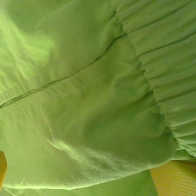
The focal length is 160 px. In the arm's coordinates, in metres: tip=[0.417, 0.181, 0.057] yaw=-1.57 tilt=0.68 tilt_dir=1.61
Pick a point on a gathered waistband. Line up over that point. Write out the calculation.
Gathered waistband: pixel (166, 61)
Where the gripper would land: (78, 157)
Gap right in the picture ≈ 0.030 m
Gap up in the picture ≈ 0.057 m
Picture right, in the arm's axes = (cos(yaw), sin(yaw)) = (cos(-1.57), sin(-1.57)) = (0.001, -1.000)
Picture up, in the arm's axes = (-sin(yaw), cos(yaw)) = (1.000, 0.001)
Move = gap right × picture right + gap up × picture up = 0.030 × (0.001, -1.000) + 0.057 × (1.000, 0.001) = (0.057, -0.030) m
New position = tip + move = (0.417, 0.181) + (0.057, -0.030) = (0.474, 0.151) m
Distance to move = √(0.057² + (-0.030)²) = 0.064 m
Lined up already (within 0.02 m)? 0.064 ≥ 0.02, so no
